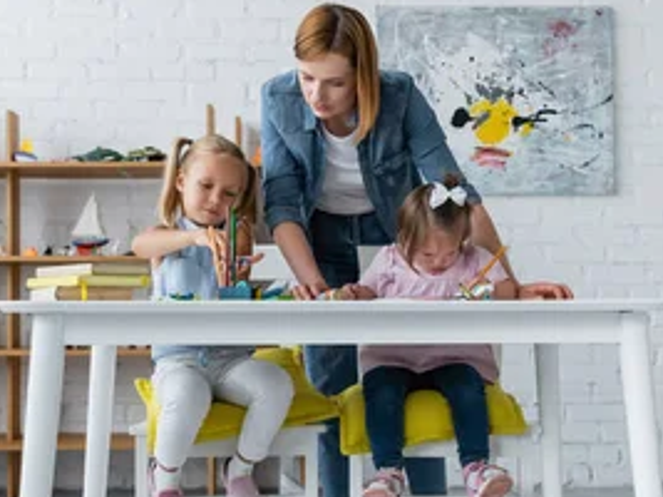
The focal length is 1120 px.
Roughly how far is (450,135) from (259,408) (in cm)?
211

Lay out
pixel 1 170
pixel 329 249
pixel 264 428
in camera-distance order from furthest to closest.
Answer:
pixel 1 170, pixel 329 249, pixel 264 428

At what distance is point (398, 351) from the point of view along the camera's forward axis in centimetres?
218

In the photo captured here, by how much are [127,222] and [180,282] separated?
70.7 inches

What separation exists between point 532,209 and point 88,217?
4.97 feet

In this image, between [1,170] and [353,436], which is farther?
[1,170]

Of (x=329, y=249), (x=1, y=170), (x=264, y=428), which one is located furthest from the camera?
(x=1, y=170)

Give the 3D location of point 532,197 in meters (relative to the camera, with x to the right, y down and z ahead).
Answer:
(0.70, -0.18, 3.90)

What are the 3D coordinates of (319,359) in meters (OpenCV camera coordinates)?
(-0.03, 0.24, 2.42)

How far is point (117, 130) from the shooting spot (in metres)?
3.93

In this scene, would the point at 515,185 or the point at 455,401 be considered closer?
the point at 455,401

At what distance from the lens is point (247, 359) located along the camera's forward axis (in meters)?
2.08

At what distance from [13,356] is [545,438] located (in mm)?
2201

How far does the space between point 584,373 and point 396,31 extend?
136 centimetres

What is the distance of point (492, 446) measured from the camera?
211 centimetres

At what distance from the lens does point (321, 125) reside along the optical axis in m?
2.24

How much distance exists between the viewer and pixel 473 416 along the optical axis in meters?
2.01

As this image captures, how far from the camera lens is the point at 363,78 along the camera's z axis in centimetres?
211

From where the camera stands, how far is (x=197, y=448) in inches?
80.0

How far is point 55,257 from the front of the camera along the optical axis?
3.56m

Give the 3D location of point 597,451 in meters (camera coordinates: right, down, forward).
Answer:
(0.92, 0.70, 3.87)

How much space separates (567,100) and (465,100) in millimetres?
356

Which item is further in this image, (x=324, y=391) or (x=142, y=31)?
(x=142, y=31)
